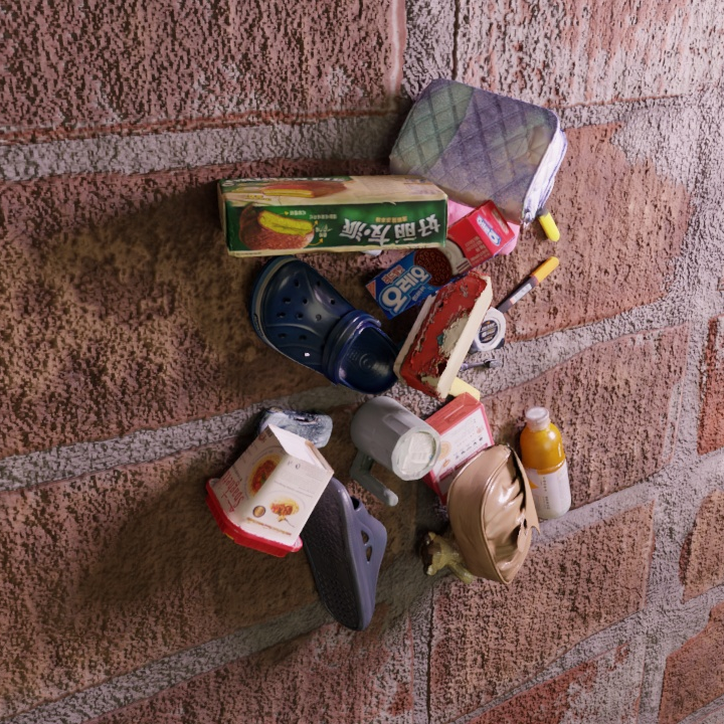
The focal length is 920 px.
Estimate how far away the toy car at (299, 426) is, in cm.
117.3
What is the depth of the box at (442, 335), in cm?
119.9
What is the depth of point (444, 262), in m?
1.08
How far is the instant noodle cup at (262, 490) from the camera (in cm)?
112.4
